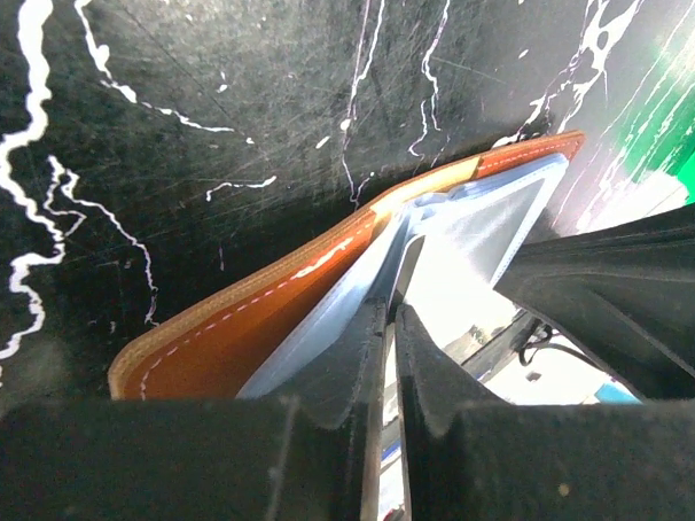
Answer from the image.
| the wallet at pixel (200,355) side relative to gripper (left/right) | left |
